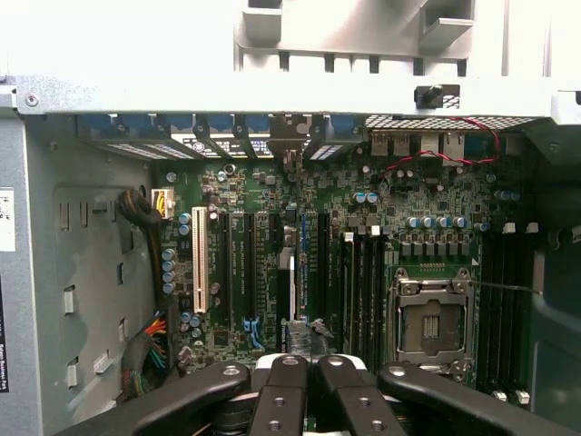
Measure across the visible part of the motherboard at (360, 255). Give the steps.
Real size: about 27.7 cm
Edge pixels: (163, 246), (486, 261)
Apparent size = sqrt((486 - 163)^2 + (261 - 246)^2) = 323 px
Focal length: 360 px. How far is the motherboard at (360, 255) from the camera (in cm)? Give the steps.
Distance from the camera = focal length * real size / apparent size = 360 * 27.7 / 323 = 30.9 cm
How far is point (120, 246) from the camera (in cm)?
23.9
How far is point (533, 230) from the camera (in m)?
0.292
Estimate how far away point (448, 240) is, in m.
0.307
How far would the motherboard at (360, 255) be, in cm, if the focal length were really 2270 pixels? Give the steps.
Distance from the camera = focal length * real size / apparent size = 2270 * 27.7 / 323 = 194.7 cm
